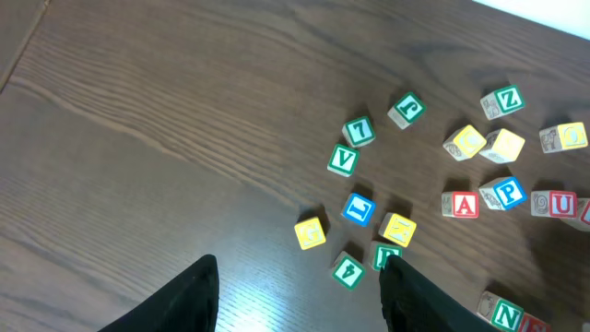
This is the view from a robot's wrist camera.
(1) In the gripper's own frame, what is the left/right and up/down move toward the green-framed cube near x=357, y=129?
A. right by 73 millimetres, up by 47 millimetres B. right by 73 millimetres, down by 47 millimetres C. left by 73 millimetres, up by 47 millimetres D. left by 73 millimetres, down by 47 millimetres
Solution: B.
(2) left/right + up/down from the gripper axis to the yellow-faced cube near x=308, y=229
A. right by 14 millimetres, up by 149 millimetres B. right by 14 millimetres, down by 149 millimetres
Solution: B.
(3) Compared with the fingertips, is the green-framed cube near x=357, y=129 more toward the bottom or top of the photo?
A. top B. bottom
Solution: A.
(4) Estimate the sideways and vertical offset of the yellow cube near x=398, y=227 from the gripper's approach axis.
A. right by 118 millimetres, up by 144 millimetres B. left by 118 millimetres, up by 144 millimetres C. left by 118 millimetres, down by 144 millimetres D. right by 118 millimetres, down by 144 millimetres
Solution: D.
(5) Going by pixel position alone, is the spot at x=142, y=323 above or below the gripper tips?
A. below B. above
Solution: A.
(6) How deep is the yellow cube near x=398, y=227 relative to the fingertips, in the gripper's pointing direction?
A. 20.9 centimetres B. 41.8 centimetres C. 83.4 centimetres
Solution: A.
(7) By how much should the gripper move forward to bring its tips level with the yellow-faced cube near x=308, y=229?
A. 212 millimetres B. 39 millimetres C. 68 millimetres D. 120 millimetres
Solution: A.
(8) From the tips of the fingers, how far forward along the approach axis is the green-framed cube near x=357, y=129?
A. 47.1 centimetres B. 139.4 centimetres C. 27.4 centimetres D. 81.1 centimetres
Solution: C.
